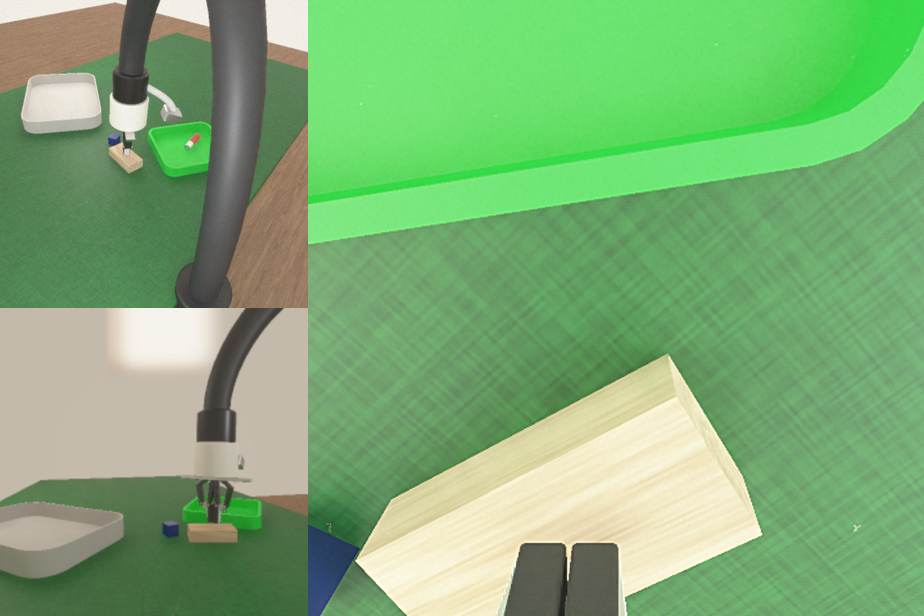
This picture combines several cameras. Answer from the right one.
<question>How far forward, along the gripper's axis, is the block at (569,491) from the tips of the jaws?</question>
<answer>About 0.3 inches.</answer>
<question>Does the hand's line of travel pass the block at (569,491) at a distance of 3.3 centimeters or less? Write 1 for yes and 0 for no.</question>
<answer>1</answer>
